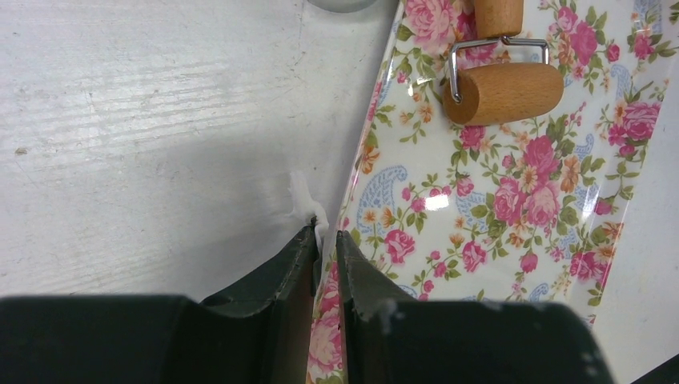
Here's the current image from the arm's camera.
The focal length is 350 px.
Say the depth of point (64, 185). In cm, please. Format: JSON -> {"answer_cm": 13.2}
Depth to point (369, 188), please. In cm, please. Format: JSON -> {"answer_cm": 18.0}
What's the distance between point (38, 22) and point (369, 188) in cm? Format: JSON -> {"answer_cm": 14.8}
